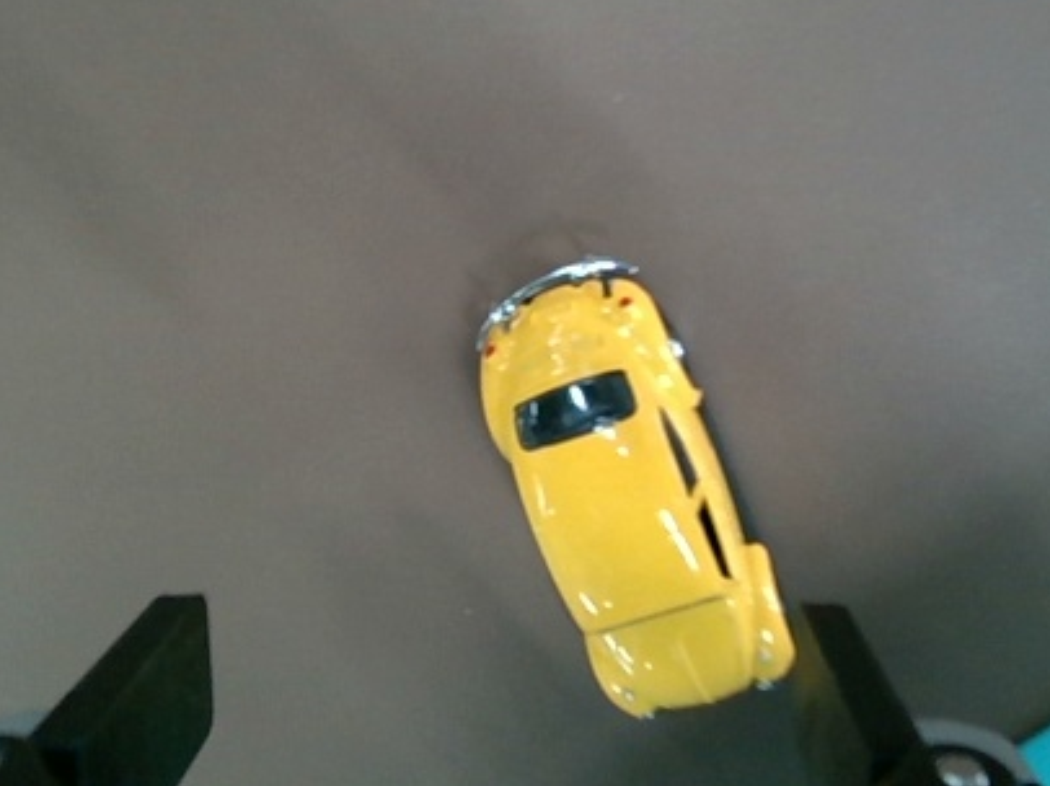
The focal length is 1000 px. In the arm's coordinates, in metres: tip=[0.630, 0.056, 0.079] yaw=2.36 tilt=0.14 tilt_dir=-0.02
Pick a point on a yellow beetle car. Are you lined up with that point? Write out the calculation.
Yellow beetle car: at (621, 497)
Where the gripper would land: (549, 485)
Gap right in the image ≈ 0.016 m
Gap up in the image ≈ -0.001 m
Image right, in the arm's axes = (cos(yaw), sin(yaw)) = (cos(2.36), sin(2.36)) = (-0.710, 0.704)
Image up, in the arm's axes = (-sin(yaw), cos(yaw)) = (-0.704, -0.710)
Move = gap right × image right + gap up × image up = 0.016 × (-0.710, 0.704) + (-0.001) × (-0.704, -0.710) = (-0.011, 0.012) m
New position = tip + move = (0.630, 0.056) + (-0.011, 0.012) = (0.619, 0.068) m
Distance to move = √((-0.011)² + 0.012²) = 0.016 m
Lined up (within 0.02 m)? 0.016 < 0.02, so yes
